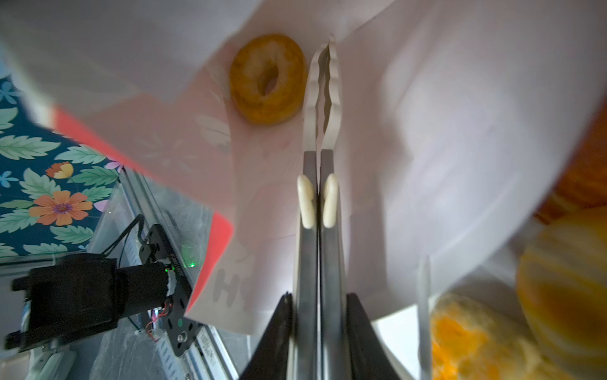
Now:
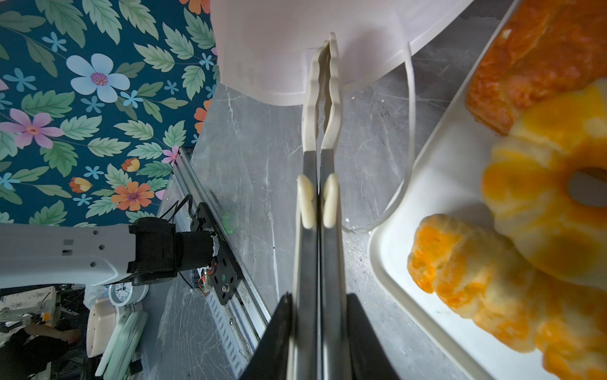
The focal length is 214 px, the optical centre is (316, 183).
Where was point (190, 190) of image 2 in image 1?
[141, 206]
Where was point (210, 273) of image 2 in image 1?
[163, 314]
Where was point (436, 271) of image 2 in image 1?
[456, 371]
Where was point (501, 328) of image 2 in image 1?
out of view
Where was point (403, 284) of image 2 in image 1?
[403, 359]
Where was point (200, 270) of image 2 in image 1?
[150, 312]
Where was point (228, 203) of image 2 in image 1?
[189, 229]
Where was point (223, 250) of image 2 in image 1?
[181, 288]
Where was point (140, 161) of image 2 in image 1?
[74, 165]
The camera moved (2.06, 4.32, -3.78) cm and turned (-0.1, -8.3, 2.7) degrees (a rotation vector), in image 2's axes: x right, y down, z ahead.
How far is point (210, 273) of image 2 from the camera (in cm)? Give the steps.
In image 1: (163, 314)
Lens distortion: small, but non-square pixels can throw off triangulation
Estimated depth ≈ 40.4 cm
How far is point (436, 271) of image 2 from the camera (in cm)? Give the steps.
In image 1: (456, 371)
Lens distortion: small, but non-square pixels can throw off triangulation
Estimated depth ≈ 15.0 cm
